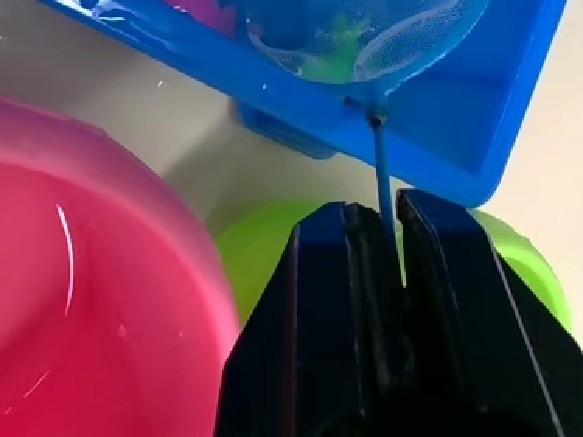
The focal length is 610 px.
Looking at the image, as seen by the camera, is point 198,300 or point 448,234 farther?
point 198,300

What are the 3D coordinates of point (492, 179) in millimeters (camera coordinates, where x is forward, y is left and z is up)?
(171, -58, 11)

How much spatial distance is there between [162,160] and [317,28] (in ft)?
0.22

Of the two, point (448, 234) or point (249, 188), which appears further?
point (249, 188)

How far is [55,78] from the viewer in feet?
0.56

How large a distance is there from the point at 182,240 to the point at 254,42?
82 millimetres

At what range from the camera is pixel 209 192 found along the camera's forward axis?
20.6 cm

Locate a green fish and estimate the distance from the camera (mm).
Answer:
(341, 41), 156 mm

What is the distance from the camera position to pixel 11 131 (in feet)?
0.33

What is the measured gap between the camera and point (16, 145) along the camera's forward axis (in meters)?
0.10

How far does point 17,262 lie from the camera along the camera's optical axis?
0.17 m

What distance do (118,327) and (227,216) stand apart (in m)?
0.06

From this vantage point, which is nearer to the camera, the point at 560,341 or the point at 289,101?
the point at 560,341

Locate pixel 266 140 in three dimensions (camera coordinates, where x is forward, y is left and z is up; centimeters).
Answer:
(21.2, 0.9, 2.7)

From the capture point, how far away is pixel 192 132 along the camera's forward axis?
0.650 feet

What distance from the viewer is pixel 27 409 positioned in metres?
0.17

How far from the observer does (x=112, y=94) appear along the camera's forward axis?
0.18m

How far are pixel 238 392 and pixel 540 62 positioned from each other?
0.499ft
